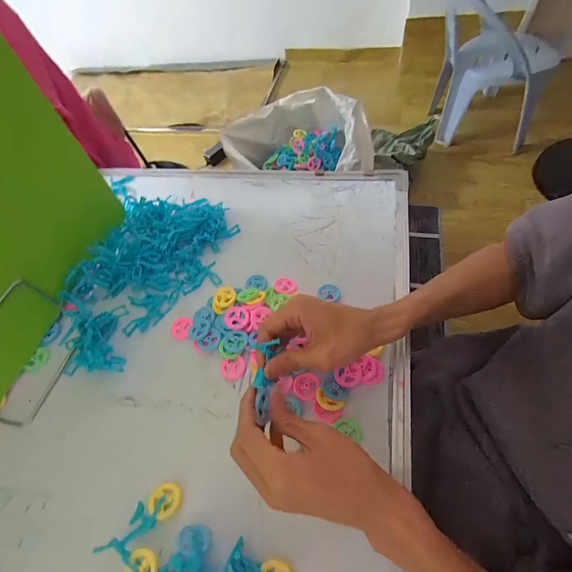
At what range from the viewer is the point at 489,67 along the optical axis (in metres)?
1.082

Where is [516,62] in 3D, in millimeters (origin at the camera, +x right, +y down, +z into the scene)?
(737, -716, 1031)

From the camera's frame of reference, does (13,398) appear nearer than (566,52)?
Yes

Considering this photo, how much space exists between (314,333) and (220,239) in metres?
0.270

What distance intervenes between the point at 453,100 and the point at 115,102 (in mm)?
1731

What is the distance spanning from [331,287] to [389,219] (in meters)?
0.146

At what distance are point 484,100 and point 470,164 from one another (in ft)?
1.182

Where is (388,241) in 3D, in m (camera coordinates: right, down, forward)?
(0.143, -0.062, 0.449)

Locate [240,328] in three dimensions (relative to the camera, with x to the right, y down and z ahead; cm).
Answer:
(-5.5, 5.2, 39.1)

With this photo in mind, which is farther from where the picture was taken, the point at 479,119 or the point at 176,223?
the point at 479,119

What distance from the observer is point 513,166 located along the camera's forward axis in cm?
124.2

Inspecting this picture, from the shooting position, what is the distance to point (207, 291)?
443 millimetres

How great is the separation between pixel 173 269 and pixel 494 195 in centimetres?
121.8

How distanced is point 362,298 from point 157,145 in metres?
1.539

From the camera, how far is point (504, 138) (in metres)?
1.329

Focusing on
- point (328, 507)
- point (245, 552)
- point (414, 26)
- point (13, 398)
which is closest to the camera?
point (328, 507)

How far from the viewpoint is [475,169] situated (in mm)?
1224

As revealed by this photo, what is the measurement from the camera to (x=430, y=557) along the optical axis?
220mm

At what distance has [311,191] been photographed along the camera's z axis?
1.767 feet

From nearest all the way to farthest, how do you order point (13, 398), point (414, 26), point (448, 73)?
1. point (13, 398)
2. point (448, 73)
3. point (414, 26)

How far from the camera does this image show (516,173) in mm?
1215

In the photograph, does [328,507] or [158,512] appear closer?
[328,507]

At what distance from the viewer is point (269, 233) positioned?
0.492 meters
